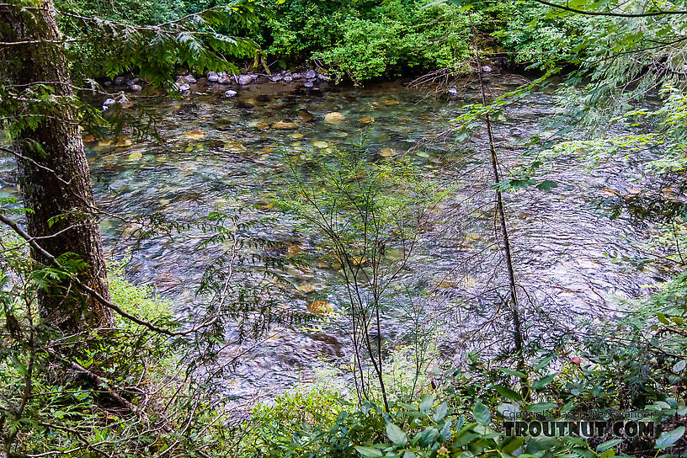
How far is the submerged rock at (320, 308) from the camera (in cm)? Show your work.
Endpoints: (308, 309), (334, 309)
Physical size ≈ 27.7 cm
Size in the image = 334 − 308 = 26 px
Focal length ≈ 440 px
Depth = focal length × physical size ÷ size in the image = 440 × 27.7 ÷ 26 = 468.8 cm
